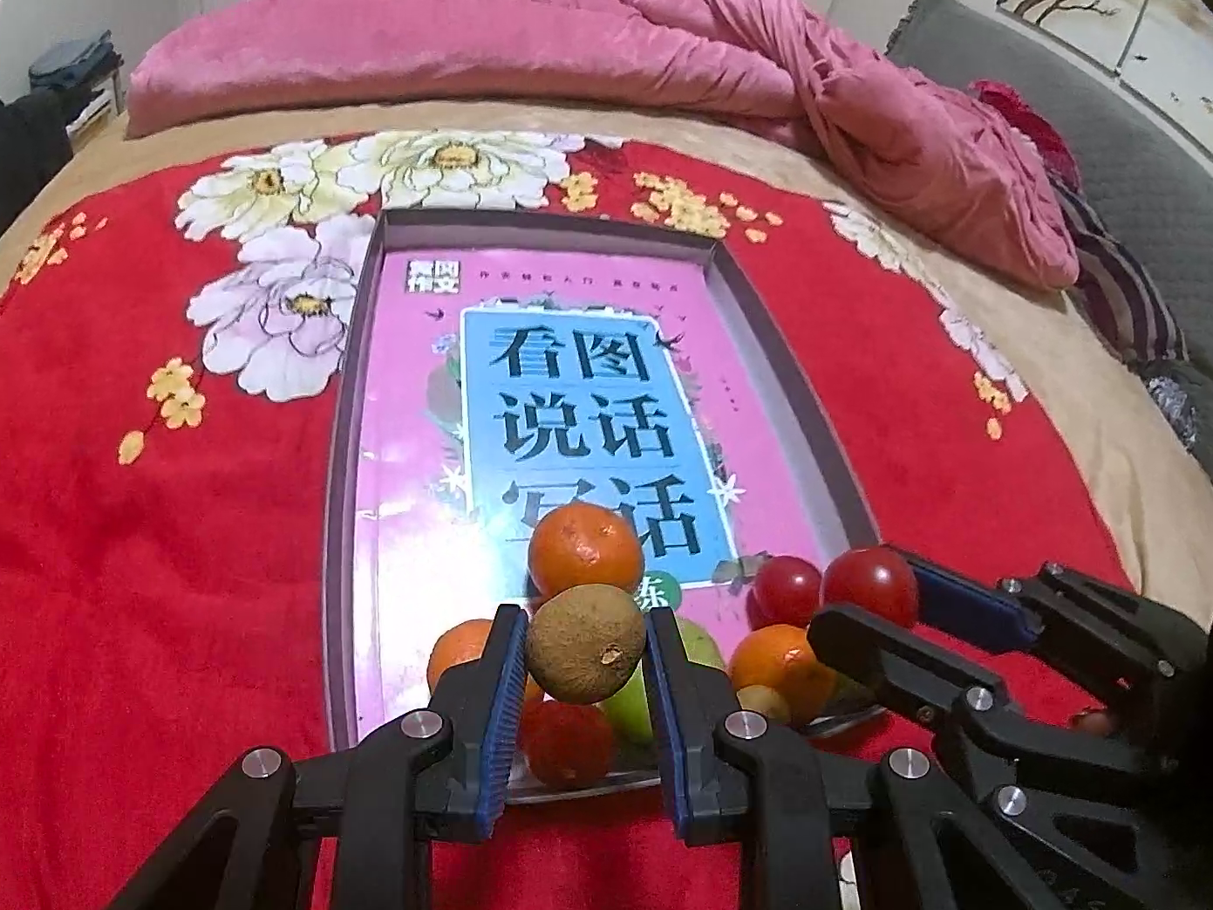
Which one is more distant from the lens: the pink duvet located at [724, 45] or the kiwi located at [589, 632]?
The pink duvet.
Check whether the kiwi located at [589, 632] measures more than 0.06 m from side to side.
Nope.
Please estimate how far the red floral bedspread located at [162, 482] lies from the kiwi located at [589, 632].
Approx. 0.21 m.
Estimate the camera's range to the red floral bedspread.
Approx. 0.19 m.
